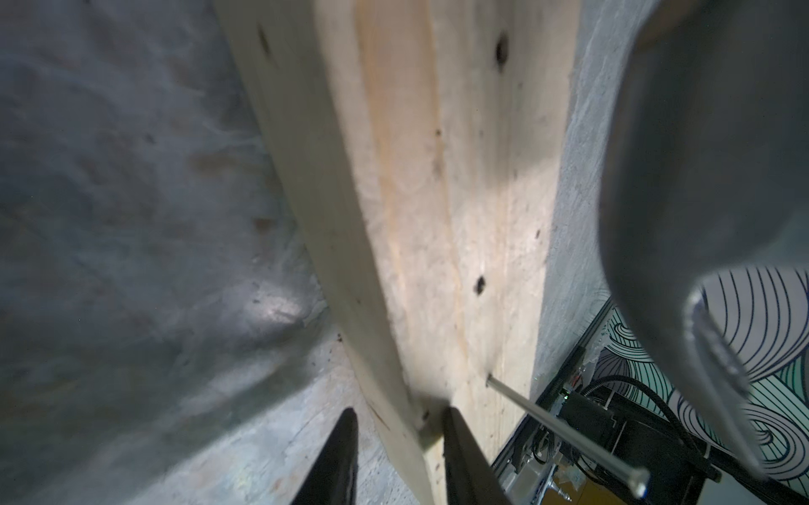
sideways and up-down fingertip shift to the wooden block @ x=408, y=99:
0.2 cm right; 8.9 cm up.
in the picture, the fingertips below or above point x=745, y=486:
Above.
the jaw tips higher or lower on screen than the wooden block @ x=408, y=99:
Lower.
